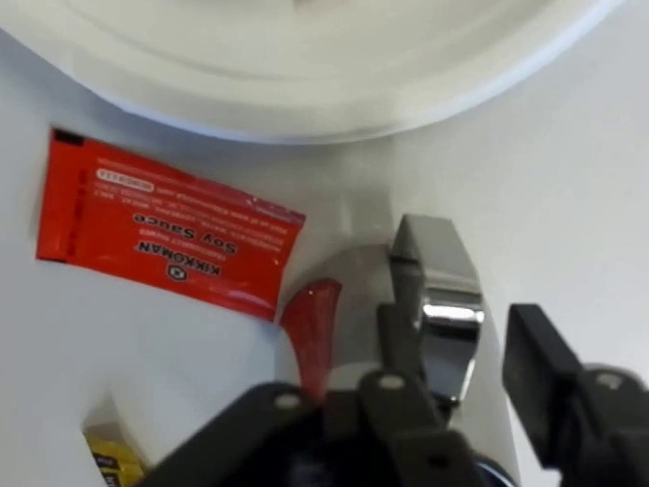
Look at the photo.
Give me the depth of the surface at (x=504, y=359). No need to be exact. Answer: About 18 centimeters from the camera.
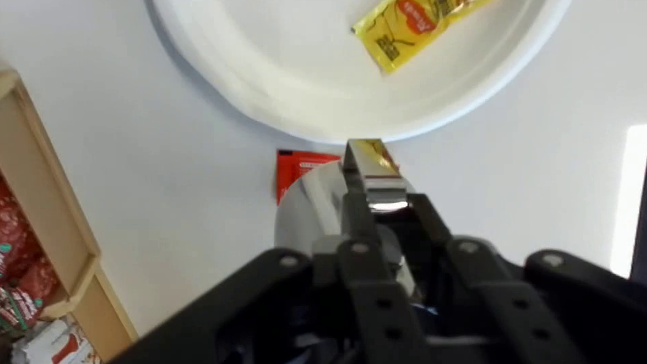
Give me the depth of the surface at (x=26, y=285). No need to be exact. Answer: About 32 centimeters from the camera.
